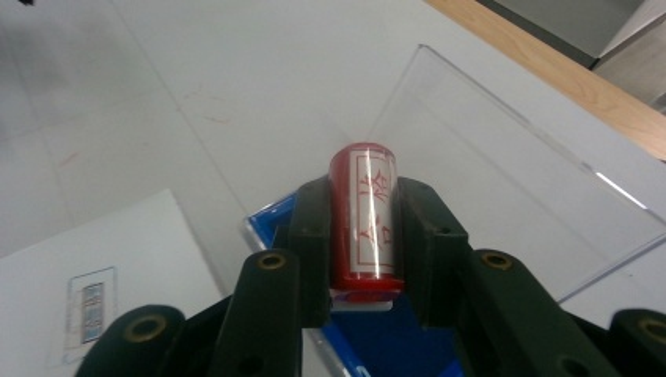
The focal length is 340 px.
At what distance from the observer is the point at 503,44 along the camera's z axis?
37.6 cm

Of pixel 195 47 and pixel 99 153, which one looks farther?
pixel 195 47

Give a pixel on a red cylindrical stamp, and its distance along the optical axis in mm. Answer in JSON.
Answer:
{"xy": [366, 219], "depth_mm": 91}

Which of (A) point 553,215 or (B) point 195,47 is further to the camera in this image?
(B) point 195,47

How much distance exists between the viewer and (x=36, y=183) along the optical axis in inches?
8.64

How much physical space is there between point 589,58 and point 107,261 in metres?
1.713

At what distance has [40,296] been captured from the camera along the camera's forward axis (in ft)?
0.587

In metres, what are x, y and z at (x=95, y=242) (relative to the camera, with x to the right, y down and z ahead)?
(-0.138, 0.031, 0.198)

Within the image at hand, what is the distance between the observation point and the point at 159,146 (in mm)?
242

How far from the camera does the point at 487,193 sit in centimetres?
23.9

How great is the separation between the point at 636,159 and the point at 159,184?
36.0 cm

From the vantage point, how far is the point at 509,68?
0.324 m

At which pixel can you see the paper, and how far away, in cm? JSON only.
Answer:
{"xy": [102, 275], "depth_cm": 18.7}

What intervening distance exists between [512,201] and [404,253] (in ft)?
0.597

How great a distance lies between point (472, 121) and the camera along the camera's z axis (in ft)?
0.664

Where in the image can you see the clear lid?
(503, 148)

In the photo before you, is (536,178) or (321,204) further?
(536,178)

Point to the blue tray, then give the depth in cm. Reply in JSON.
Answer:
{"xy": [393, 336], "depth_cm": 16.9}

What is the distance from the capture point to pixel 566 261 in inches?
8.44

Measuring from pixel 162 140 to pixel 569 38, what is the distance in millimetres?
1653

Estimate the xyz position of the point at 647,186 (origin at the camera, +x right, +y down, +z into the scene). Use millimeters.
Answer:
(238, -2, 255)
